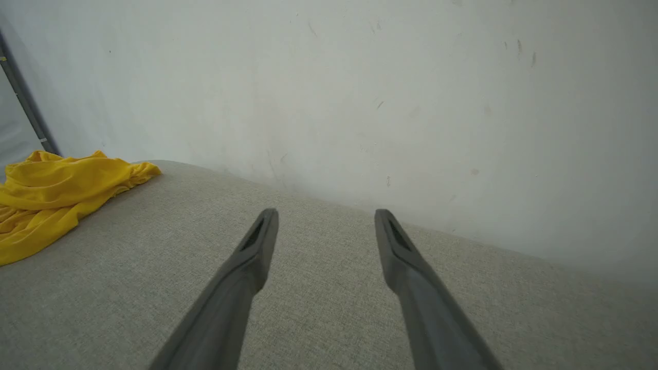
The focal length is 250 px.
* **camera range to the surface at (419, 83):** 0.346 m
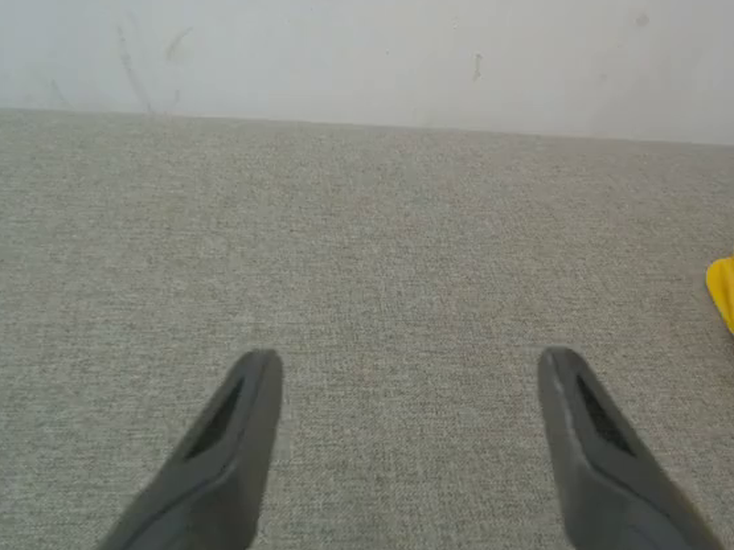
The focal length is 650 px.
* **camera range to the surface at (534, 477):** 0.189 m
